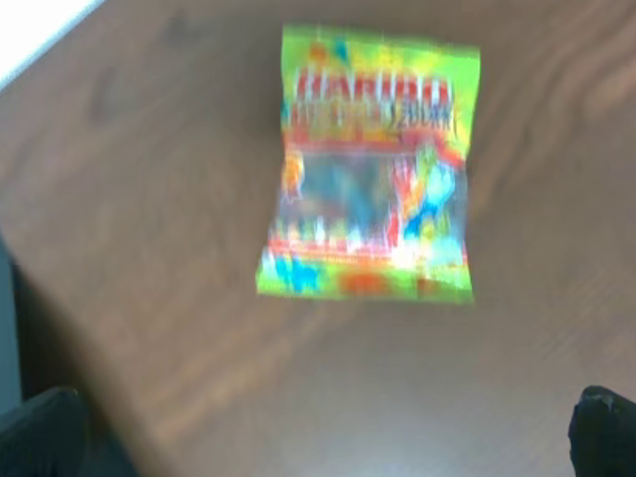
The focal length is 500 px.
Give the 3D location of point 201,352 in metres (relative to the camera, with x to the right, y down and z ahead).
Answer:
(-0.083, 0.081, 0.359)

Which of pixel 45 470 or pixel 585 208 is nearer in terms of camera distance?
pixel 45 470

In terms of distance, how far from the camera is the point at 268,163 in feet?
1.222

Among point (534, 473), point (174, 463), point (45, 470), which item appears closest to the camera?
point (45, 470)

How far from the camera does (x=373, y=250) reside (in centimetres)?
32.1

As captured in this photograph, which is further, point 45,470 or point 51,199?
point 51,199

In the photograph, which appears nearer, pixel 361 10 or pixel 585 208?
pixel 585 208

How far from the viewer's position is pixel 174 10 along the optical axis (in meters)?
0.411

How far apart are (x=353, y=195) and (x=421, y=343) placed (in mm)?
107

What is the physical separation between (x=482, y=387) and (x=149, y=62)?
0.350 meters

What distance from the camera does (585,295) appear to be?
1.027 ft

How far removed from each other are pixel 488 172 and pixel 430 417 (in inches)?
6.54

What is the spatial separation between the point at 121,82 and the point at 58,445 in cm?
37.9

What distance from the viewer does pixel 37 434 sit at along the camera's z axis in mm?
82

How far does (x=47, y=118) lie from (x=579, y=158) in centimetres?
41.1

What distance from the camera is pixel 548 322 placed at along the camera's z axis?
1.034ft

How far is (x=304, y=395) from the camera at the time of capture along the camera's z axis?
0.339m

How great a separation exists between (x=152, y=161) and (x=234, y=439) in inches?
8.49

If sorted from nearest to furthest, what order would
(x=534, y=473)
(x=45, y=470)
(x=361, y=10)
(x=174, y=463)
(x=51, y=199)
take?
(x=45, y=470) → (x=534, y=473) → (x=174, y=463) → (x=361, y=10) → (x=51, y=199)

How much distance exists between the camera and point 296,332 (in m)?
0.348

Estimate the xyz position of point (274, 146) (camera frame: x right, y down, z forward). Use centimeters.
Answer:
(-3.2, -6.8, 37.3)

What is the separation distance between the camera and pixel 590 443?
0.283ft

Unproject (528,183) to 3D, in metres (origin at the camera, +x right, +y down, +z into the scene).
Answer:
(0.140, -0.036, 0.332)
